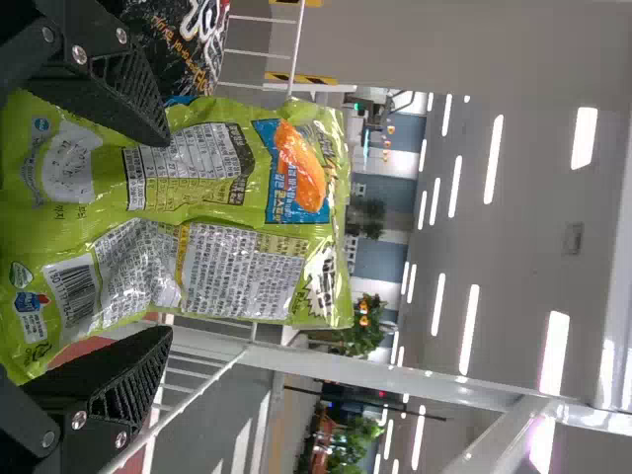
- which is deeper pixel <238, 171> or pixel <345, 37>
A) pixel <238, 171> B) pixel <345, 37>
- B
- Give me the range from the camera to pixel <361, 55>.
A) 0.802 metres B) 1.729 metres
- B
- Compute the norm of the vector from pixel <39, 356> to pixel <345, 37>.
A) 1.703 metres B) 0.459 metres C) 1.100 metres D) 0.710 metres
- A
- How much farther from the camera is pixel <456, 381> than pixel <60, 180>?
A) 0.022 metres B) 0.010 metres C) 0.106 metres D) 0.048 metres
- C
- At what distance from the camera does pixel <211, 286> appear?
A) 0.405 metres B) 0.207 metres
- B
